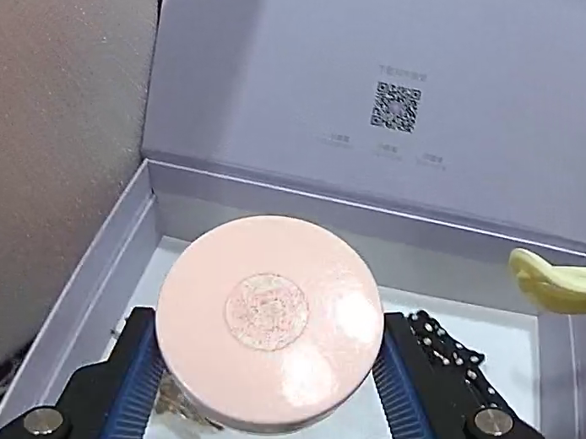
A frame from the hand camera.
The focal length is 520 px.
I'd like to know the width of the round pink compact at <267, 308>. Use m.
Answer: ~0.049 m
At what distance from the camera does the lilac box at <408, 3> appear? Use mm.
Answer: ~204 mm
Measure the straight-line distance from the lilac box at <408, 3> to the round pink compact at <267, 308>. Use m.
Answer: ~0.153 m
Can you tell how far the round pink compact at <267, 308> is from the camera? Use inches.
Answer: ~4.3 in
